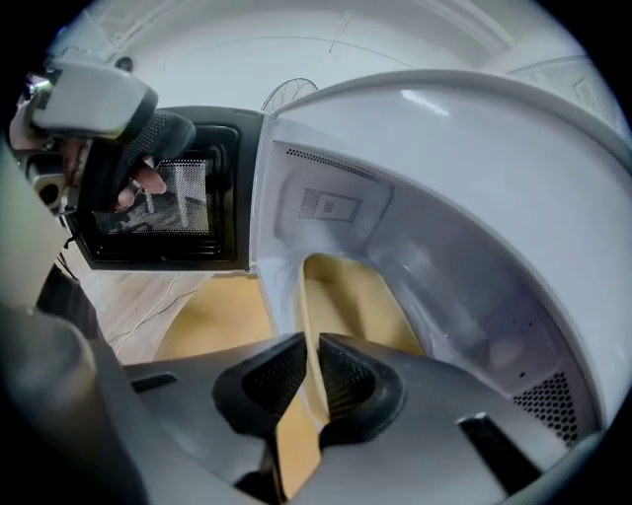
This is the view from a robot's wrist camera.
Distance, the point at (x=329, y=206) to the shallow beige container at (x=346, y=295) (centimeters)? Answer in JSON.
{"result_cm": 16.5}
Has the shallow beige container at (x=346, y=295) got more than 27 cm of space between it and the camera? Answer in JSON.
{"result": false}
From the camera, how far is the point at (x=278, y=253) (centimeters)? Answer in JSON.
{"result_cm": 24.6}
What distance is the point at (x=228, y=199) from the camera at (centimeters)? Answer in JSON.
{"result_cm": 16.7}
Q: distance between the point at (x=428, y=255) and the point at (x=278, y=253) (centimeters)? Answer in JSON.
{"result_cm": 27.5}
From the camera, how far is the point at (x=263, y=246) (centimeters)? Answer in JSON.
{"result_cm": 22.3}
